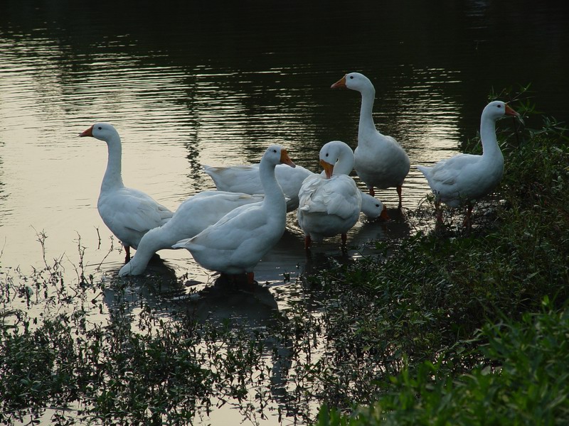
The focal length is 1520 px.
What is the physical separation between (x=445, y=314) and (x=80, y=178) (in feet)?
44.2

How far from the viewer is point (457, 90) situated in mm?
32969

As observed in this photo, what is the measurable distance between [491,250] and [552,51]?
88.6 feet

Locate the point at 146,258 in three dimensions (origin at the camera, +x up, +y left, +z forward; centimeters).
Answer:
(-50, 150, 1656)

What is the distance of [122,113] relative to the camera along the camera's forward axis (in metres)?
33.7

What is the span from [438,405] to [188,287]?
9.82 m

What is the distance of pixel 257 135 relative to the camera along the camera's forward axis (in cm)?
2814

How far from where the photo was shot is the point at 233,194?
17844 mm

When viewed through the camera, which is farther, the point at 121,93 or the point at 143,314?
the point at 121,93

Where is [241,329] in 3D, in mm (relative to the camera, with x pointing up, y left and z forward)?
(-1010, 374, 13195)

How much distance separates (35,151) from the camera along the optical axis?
2852 cm

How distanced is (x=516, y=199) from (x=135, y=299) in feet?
13.3

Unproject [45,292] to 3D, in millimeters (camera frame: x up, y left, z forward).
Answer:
(-821, 2471, 15727)

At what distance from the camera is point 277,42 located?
47.8 m

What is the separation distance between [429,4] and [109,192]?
4233 centimetres

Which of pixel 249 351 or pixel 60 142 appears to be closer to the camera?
pixel 249 351

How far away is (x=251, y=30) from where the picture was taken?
52.3 m

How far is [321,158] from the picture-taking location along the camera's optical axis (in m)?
18.8

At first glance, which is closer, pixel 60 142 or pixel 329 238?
pixel 329 238

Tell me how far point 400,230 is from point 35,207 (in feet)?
18.9

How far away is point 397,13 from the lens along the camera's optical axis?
2201 inches

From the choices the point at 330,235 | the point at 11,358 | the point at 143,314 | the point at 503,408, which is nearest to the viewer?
the point at 503,408

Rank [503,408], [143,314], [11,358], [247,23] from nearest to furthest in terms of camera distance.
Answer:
[503,408], [11,358], [143,314], [247,23]
